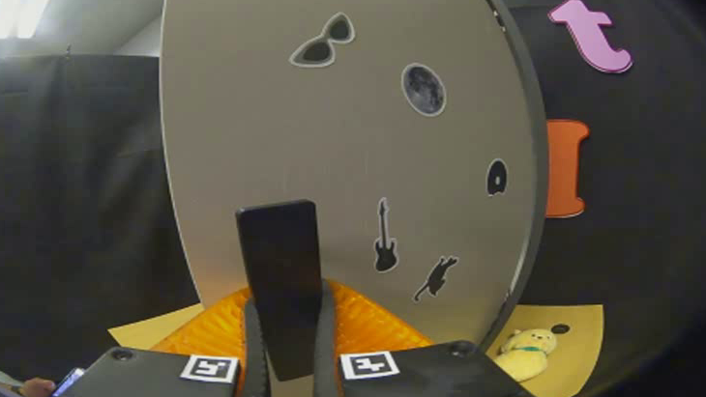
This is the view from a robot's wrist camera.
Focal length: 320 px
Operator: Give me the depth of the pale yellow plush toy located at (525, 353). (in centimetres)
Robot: ~50.3 centimeters
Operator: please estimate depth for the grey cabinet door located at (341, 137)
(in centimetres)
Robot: ~14.2 centimeters
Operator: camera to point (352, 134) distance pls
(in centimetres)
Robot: ~14.4 centimeters
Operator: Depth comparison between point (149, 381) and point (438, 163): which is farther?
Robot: point (438, 163)
